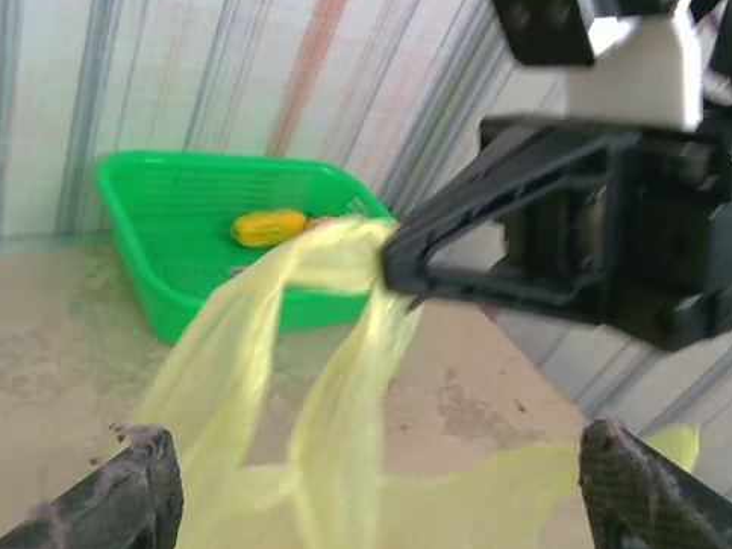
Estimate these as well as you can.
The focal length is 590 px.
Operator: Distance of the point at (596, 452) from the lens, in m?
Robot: About 0.091 metres
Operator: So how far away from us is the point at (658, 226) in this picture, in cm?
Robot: About 18.0 centimetres
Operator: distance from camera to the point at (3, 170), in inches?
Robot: About 24.0 inches
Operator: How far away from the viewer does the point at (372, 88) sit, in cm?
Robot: About 86.3 centimetres
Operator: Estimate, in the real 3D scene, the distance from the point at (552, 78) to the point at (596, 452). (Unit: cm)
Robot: About 86.1 centimetres
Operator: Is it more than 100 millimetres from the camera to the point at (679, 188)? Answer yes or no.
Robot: Yes
